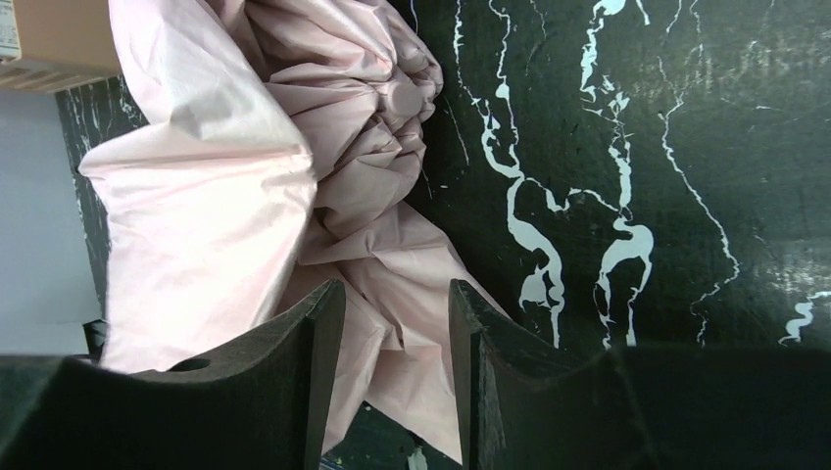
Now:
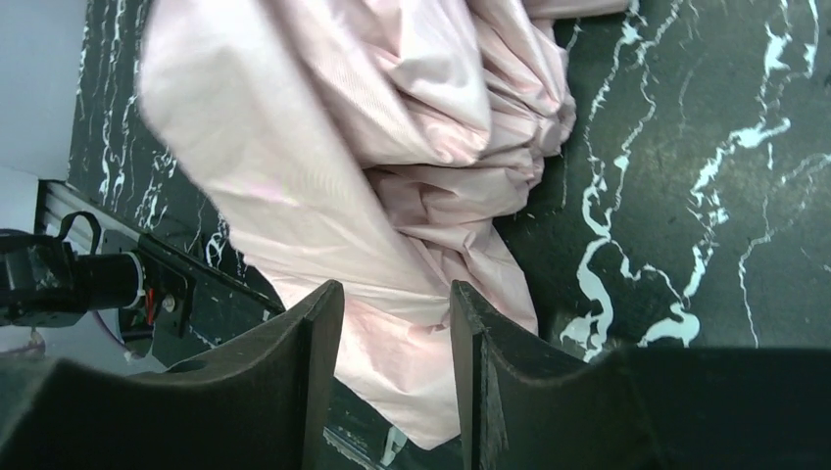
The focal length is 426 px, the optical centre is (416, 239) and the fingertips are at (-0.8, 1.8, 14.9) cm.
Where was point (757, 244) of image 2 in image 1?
[672, 114]
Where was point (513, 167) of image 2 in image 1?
[372, 152]
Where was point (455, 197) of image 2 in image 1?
[334, 210]
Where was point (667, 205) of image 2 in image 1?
[564, 115]
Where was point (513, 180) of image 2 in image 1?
[377, 164]
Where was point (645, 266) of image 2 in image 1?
[570, 192]
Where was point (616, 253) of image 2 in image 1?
[536, 189]
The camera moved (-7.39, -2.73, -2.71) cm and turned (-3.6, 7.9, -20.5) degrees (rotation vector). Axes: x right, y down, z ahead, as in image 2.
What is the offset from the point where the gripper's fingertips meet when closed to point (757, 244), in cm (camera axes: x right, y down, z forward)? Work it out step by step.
Match in image 1: (672, 114)
Lens distortion: small
Corrected for the turn = (672, 114) rotated by (3.6, -7.9, 20.5) degrees = (631, 178)
Disparity in x = 631 - 757 = -126 px
Pixels from centre = 631 - 416 = 215 px
Depth = (focal length * move right - pixels from centre * move ahead) / disparity = (426 * (-7.39) - 215 * (-2.71)) / (-126) = (-3148.14 - (-582.65)) / (-126) = -2565.49 / (-126) = 20.4 cm
Right of the camera ~ 16.6 cm
Down from the camera ~ 0.2 cm
From the fingertips = (right, down, depth) - fingertips = (16.6, 0.2, 20.4) - (-0.8, 1.8, 14.9) = (17.4, -1.6, 5.5) cm
Between the fingers? no
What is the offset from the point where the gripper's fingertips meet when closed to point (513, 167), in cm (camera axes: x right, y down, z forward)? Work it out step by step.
Match in image 1: (372, 152)
Lens distortion: small
Corrected for the turn = (372, 152) rotated by (3.6, -7.9, 20.5) degrees = (351, 101)
Disparity in x = 351 - 513 = -162 px
Pixels from centre = 351 - 416 = -65 px
Depth = (focal length * move right - pixels from centre * move ahead) / disparity = (426 * (-7.39) - (-65) * (-2.71)) / (-162) = (-3148.14 - 176.15) / (-162) = -3324.29 / (-162) = 20.5 cm
Right of the camera = (x - centre x) * depth / focal length = (513 - 416) * 20.5 / 426 = 4.7 cm
Down from the camera = (y - centre y) * depth / focal length = (167 - 239) * 20.5 / 426 = -3.5 cm
From the fingertips = (right, down, depth) - fingertips = (4.7, -3.5, 20.5) - (-0.8, 1.8, 14.9) = (5.5, -5.3, 5.6) cm
Between the fingers? no
